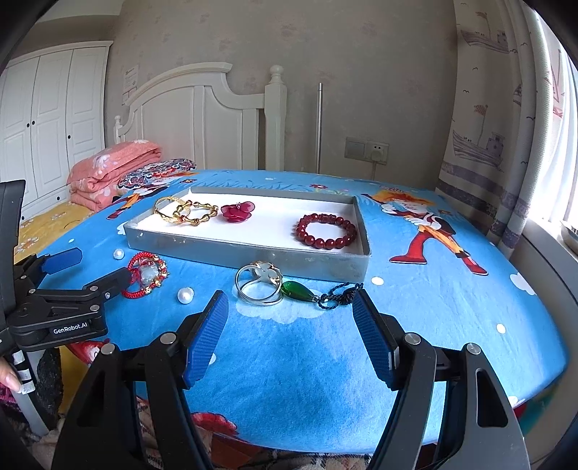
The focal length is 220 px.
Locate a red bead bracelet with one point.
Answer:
(325, 230)

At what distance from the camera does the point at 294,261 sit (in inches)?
7.80

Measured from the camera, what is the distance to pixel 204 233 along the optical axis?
0.28 m

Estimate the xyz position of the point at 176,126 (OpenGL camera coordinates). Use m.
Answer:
(-0.653, 0.639, -1.033)

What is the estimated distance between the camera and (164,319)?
153 millimetres

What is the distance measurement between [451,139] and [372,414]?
705mm

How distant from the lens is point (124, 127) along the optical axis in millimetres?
1221

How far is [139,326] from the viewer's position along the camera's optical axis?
14.1cm

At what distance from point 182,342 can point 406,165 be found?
916mm

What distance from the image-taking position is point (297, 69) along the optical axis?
743 millimetres

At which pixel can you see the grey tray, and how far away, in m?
(253, 253), 0.202 m

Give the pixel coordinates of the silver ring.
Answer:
(258, 286)

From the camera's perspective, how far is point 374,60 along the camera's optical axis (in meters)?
0.62

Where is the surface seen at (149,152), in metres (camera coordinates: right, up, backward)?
(-0.843, 0.520, -1.067)

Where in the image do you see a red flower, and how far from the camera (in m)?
(237,210), 0.299 m

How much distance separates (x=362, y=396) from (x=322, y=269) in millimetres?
116

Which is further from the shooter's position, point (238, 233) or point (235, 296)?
point (238, 233)

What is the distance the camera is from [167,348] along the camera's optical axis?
6.2 cm

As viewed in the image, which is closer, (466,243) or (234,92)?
(466,243)

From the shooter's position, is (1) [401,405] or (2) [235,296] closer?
(1) [401,405]

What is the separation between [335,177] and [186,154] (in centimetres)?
92.3
